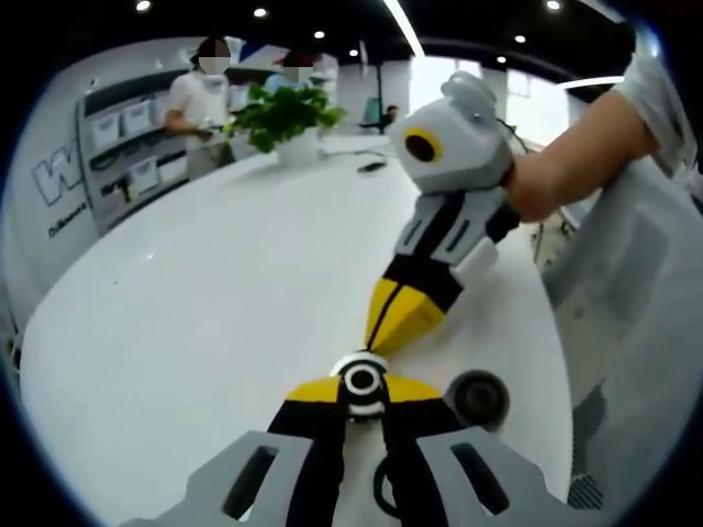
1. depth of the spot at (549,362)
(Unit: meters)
About 0.129 metres
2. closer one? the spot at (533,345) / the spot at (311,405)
The spot at (311,405)
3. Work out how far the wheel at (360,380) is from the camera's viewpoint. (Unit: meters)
About 0.126 metres
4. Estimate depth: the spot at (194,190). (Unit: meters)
About 0.651 metres
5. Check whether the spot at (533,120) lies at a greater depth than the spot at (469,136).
Yep
